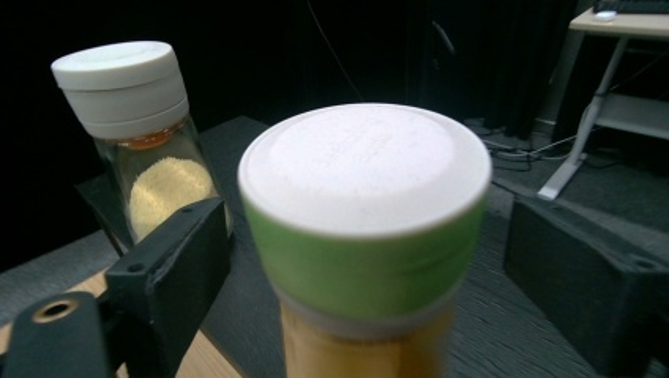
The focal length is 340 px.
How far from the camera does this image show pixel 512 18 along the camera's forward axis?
5.766ft

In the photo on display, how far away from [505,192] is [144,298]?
178.2 cm

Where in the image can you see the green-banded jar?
[363,237]

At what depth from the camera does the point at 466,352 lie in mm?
174

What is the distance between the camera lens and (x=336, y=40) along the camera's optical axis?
1.40m

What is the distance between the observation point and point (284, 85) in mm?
1526

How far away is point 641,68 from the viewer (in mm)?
1432

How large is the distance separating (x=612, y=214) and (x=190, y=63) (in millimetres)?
1781

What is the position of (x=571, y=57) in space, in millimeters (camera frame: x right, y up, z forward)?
(1231, 680, 1760)

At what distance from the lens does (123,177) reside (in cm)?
17.8

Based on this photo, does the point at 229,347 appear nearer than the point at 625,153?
Yes

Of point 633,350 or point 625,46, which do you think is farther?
point 625,46

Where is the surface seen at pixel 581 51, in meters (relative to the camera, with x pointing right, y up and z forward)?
(1.176, 0.655, 1.616)

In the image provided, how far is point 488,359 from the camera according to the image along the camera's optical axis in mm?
170

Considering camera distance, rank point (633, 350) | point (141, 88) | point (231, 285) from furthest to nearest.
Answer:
point (231, 285) > point (141, 88) > point (633, 350)

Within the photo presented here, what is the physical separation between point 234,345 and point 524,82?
7.023 feet

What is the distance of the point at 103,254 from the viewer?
54.11 inches

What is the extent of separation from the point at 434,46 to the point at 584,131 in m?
0.86
